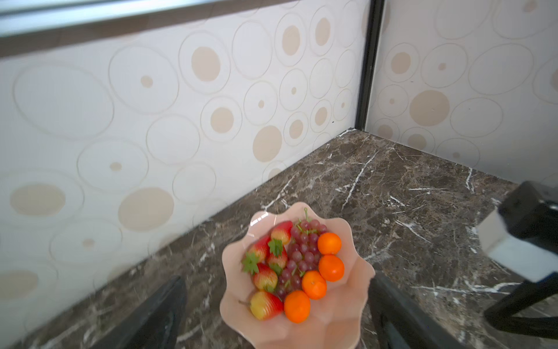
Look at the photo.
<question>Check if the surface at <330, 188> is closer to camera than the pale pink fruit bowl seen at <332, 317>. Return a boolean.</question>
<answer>False</answer>
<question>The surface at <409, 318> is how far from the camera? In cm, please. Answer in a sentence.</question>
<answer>From the viewpoint of this photo, the surface at <409, 318> is 6.7 centimetres away.</answer>
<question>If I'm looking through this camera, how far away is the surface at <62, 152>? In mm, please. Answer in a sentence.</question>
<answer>Along the camera's viewing axis, the surface at <62, 152> is 315 millimetres out.</answer>
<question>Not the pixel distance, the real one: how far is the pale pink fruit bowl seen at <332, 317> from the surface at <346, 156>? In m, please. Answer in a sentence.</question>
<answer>Between the pale pink fruit bowl seen at <332, 317> and the surface at <346, 156>, the distance is 0.450 metres.</answer>
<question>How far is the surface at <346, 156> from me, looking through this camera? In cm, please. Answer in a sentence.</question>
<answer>Seen from the camera, the surface at <346, 156> lies at a depth of 63.9 centimetres.</answer>
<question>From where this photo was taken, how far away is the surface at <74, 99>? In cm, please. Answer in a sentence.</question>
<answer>The surface at <74, 99> is at a depth of 30.1 centimetres.</answer>
